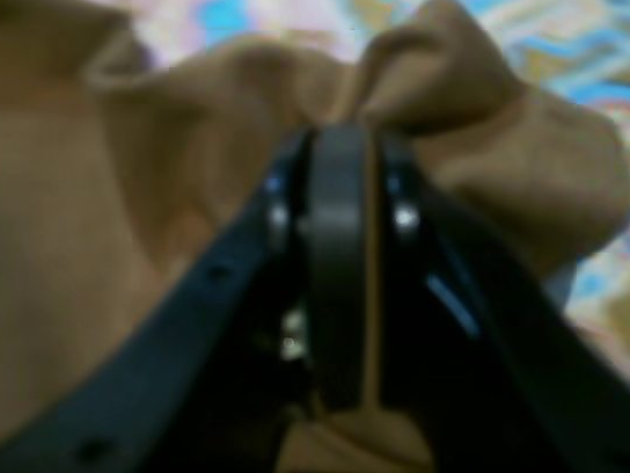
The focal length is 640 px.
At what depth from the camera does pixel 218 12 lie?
166mm

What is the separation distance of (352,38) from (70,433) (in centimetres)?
13.3

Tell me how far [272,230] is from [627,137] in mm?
127

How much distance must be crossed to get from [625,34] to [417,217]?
0.436ft

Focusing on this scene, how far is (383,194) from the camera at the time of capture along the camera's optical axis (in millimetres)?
95

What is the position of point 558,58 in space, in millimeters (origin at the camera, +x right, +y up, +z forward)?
(70, 51, 176)

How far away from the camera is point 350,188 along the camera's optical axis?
0.09 meters

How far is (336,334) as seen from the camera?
92 mm

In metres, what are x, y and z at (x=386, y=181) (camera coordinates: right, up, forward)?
(0.011, 0.008, 0.096)

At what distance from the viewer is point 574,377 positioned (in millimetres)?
65

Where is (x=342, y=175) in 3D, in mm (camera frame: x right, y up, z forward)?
(4, 9, 91)

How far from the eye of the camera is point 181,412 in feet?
0.21

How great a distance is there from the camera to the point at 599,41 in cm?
17.9

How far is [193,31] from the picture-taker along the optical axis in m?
0.16

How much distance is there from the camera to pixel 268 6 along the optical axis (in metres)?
0.17

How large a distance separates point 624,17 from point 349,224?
5.73 inches
